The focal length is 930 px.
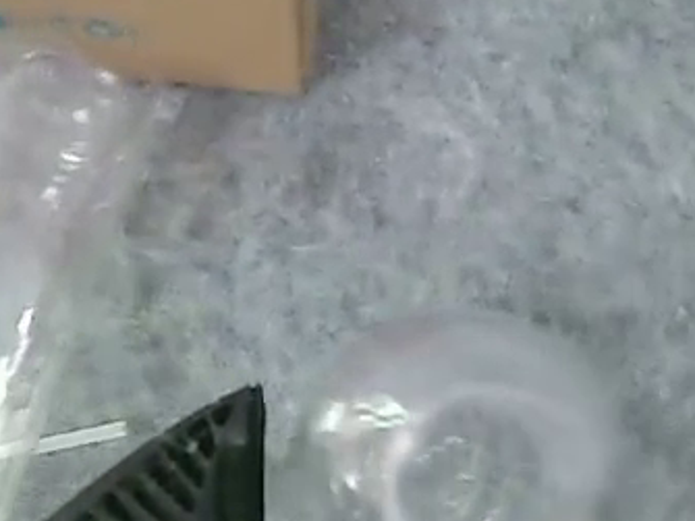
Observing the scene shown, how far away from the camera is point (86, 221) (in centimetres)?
19.7

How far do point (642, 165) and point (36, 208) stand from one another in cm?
13.0

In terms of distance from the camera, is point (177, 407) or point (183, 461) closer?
point (183, 461)

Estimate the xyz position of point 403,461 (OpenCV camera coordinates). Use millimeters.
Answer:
(11, 41, 190)

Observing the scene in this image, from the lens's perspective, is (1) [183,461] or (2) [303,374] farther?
(2) [303,374]

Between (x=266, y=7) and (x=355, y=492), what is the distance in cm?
9.8

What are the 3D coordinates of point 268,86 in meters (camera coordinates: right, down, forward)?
(-0.018, -0.039, 0.208)

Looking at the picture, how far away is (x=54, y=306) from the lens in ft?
0.63

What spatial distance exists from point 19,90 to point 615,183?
128 mm

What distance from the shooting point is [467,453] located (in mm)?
190

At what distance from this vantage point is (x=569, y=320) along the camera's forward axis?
19.9cm

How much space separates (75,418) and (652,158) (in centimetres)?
13.7

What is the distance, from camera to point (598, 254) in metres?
0.20

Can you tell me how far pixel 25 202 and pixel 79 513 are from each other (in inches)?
4.04

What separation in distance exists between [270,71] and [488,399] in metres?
0.08

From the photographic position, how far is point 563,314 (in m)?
0.20

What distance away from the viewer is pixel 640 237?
204 millimetres

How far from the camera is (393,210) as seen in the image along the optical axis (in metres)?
0.20

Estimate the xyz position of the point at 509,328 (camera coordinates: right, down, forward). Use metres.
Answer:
(0.034, 0.015, 0.198)

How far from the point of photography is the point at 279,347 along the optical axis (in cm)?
19.8
